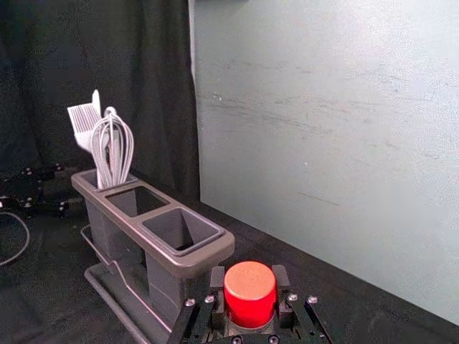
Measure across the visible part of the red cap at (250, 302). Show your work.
Physical size ≈ 3.2 cm
Opposite edges: (250, 261), (250, 328)
Size in the image = 328 − 261 = 67 px
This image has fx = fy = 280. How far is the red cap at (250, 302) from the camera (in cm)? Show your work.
Distance = focal length × physical size / size in the image = 280 × 3.2 / 67 = 13.4 cm
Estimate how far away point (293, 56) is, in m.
0.708
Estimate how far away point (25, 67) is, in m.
0.715
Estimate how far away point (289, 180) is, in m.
0.822
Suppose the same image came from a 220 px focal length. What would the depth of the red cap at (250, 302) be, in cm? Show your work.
Distance = focal length × physical size / size in the image = 220 × 3.2 / 67 = 10.5 cm
